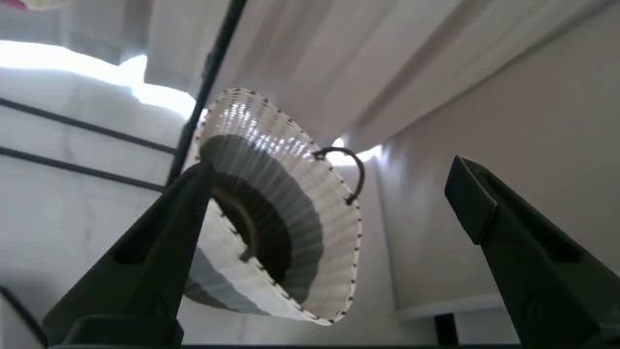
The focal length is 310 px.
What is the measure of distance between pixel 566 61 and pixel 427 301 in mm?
915

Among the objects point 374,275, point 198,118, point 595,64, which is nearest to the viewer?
point 198,118

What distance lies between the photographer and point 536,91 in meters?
1.020

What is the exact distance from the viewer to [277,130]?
0.759 m

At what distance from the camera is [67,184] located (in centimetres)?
82.7

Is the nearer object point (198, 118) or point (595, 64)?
point (198, 118)

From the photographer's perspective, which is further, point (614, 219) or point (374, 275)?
point (374, 275)

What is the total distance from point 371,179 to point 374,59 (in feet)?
1.904

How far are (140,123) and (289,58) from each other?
52.3cm

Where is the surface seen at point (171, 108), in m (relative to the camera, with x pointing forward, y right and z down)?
(1.073, -0.468, -0.227)

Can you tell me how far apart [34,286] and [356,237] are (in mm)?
746

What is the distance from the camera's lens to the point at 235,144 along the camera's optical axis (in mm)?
838

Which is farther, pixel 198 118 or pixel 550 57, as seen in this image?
pixel 550 57

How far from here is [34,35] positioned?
92.4cm

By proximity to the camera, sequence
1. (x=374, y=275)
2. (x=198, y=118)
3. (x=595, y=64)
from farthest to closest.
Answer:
(x=374, y=275), (x=595, y=64), (x=198, y=118)

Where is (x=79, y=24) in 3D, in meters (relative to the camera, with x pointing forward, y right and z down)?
(0.947, -0.701, -0.459)

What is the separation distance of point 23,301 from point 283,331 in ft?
2.132

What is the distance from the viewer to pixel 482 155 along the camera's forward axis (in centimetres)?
111.2

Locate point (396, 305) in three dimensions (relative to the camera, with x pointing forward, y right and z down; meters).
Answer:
(1.210, 0.347, 0.514)

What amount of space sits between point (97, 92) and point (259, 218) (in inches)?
25.35

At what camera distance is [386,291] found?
47.96 inches

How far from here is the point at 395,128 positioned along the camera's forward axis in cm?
138.7

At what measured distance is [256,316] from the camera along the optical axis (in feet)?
3.039
